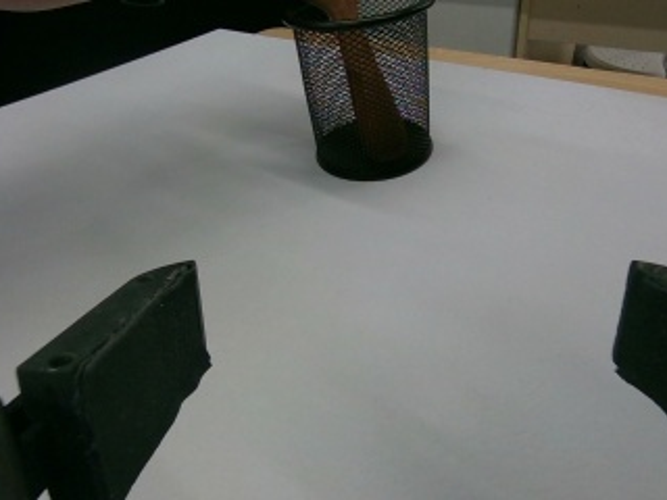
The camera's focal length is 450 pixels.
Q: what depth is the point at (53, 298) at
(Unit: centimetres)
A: About 24.9 cm
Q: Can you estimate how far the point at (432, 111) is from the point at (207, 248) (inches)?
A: About 8.5 in
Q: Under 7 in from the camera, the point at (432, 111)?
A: No
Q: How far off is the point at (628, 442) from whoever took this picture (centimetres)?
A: About 14.9 cm
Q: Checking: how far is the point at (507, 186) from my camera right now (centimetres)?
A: About 27.3 cm
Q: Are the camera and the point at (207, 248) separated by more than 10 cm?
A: Yes
